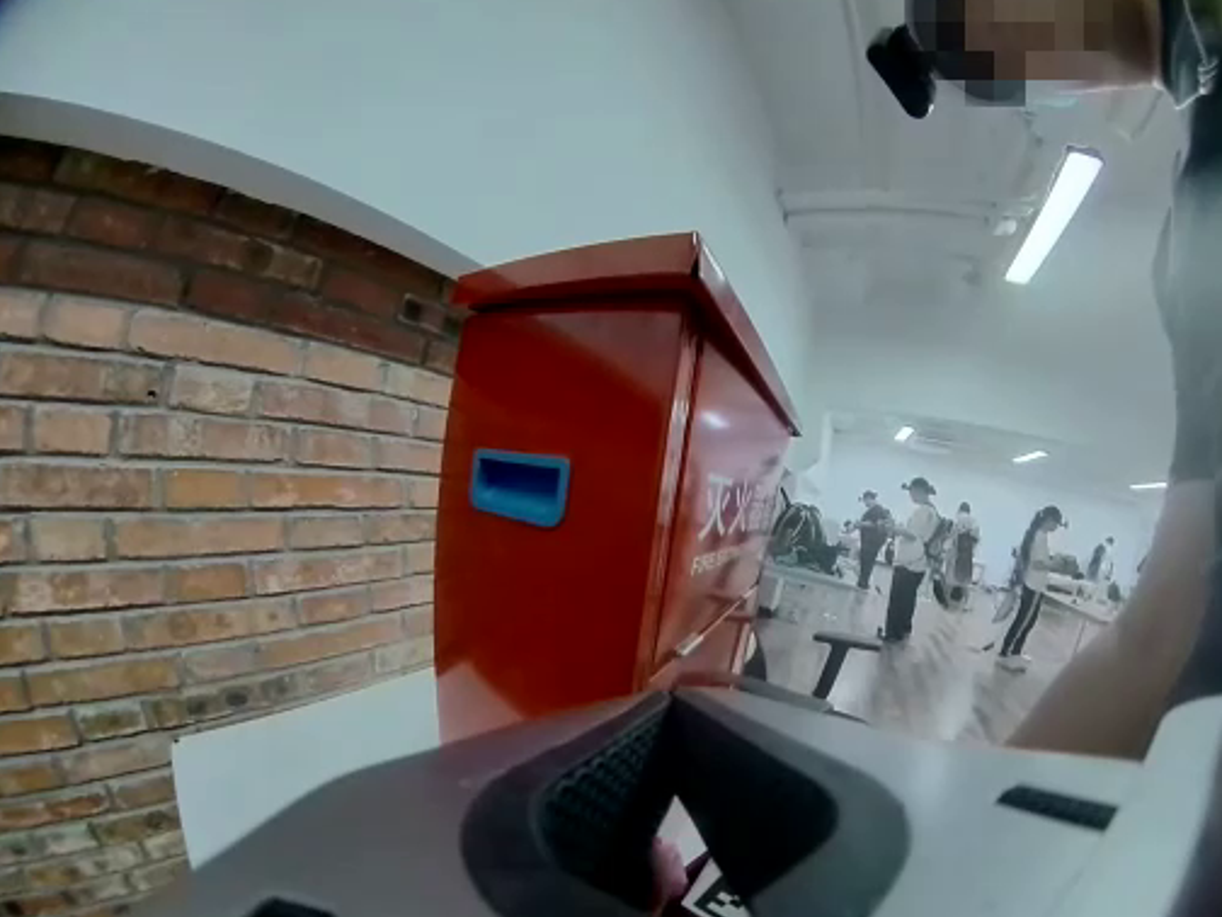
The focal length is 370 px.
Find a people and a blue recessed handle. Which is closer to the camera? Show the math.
People: pixel (917, 530), depth ≈ 317.4 cm
Blue recessed handle: pixel (517, 488), depth ≈ 20.2 cm
Compare the depths: 20.2 < 317.4
Closer: blue recessed handle
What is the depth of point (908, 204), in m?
1.46
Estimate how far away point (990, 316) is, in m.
2.30
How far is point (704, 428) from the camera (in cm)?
20.0
